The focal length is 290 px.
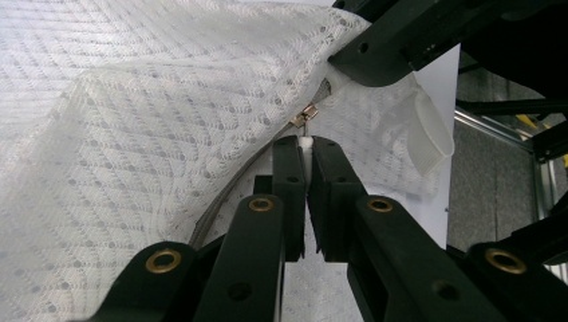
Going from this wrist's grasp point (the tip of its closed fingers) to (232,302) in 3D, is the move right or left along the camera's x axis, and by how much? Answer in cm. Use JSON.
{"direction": "left", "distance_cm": 1.7}

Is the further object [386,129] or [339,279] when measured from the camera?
[386,129]

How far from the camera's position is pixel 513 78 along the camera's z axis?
1003mm

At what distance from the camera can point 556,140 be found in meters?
0.985

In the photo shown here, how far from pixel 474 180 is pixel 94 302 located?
1.081 metres

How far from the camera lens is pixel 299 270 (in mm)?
121

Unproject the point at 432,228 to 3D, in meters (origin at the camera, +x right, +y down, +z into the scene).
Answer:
(0.072, 0.033, 0.140)

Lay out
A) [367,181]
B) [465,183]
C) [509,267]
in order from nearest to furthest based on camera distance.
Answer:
[509,267] → [367,181] → [465,183]

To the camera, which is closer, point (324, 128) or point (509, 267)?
point (509, 267)

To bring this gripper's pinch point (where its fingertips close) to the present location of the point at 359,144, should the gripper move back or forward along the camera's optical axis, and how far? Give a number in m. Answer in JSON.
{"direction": "forward", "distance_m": 0.035}

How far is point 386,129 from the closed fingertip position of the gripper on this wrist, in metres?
0.062

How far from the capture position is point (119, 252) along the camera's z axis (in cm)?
10.9

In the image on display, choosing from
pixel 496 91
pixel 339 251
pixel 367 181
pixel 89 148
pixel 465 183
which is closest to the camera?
pixel 339 251

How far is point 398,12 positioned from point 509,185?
1.143m

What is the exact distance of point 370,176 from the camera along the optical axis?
0.471 ft

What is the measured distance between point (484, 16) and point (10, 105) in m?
0.170

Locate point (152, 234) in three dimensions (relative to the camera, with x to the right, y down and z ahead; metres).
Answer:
(-0.051, 0.028, 0.113)

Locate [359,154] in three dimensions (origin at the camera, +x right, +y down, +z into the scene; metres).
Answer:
(0.038, -0.003, 0.146)

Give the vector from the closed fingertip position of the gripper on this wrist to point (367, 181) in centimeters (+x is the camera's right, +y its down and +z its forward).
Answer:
(3.1, 0.8, 3.0)

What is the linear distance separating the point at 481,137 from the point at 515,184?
0.187m

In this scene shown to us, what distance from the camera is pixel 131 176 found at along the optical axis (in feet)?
0.383

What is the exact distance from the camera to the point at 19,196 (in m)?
0.107

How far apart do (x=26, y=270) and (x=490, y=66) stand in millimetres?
1267

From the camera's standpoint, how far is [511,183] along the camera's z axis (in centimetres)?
96.6

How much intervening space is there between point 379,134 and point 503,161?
3.612 ft

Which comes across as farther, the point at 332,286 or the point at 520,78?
the point at 520,78

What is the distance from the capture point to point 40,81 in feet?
0.409
